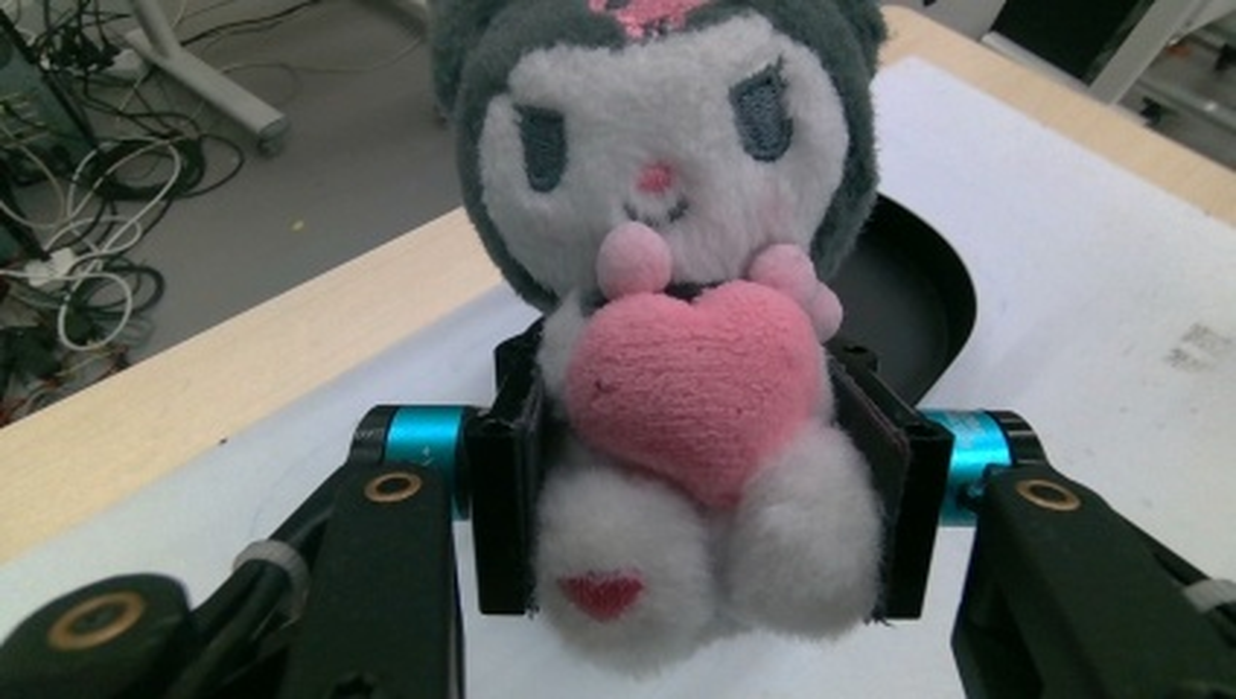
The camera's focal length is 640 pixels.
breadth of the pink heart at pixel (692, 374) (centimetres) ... 2.4
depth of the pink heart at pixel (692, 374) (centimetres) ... 6.0
